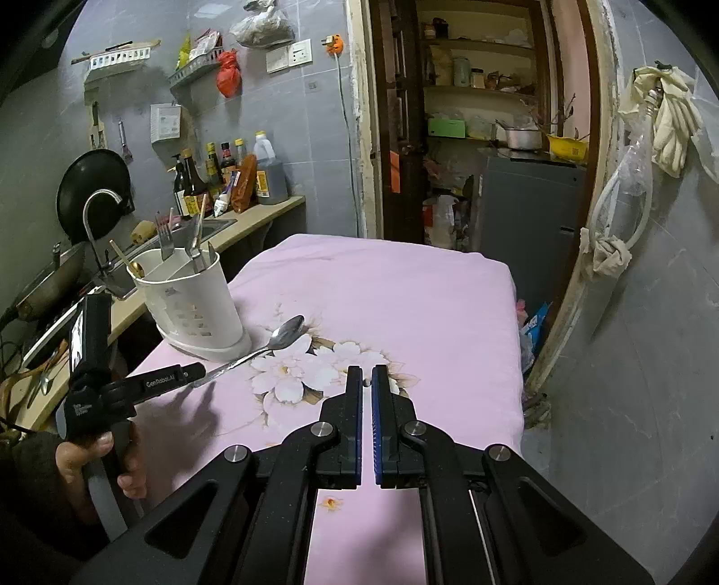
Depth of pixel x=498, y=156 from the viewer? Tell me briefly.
Approximately 34.8 in.
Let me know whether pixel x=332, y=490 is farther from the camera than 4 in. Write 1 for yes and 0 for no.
1
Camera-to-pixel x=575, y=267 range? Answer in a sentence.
That's 26.8 in.
